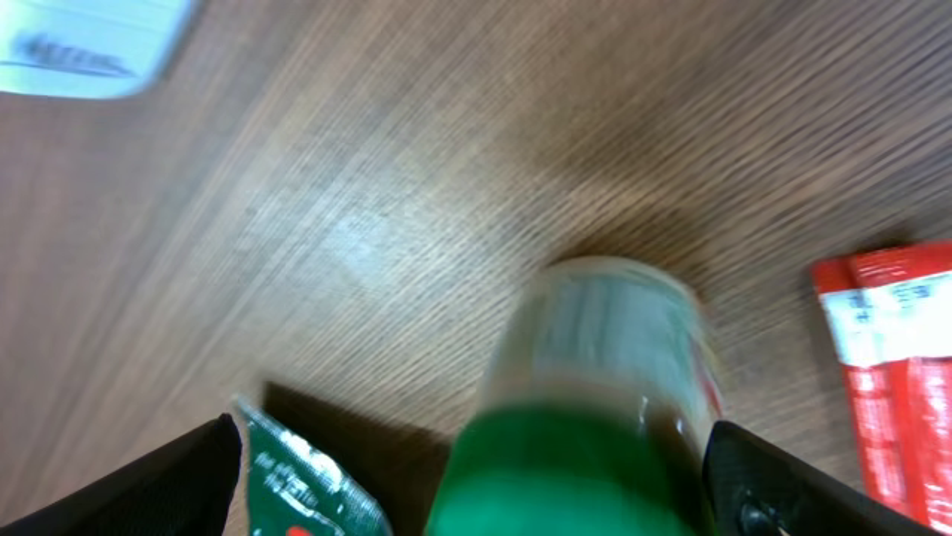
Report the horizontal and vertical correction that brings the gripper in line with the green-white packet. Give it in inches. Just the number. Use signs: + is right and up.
-3.1, -5.1
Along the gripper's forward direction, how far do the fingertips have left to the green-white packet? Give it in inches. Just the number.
3.6
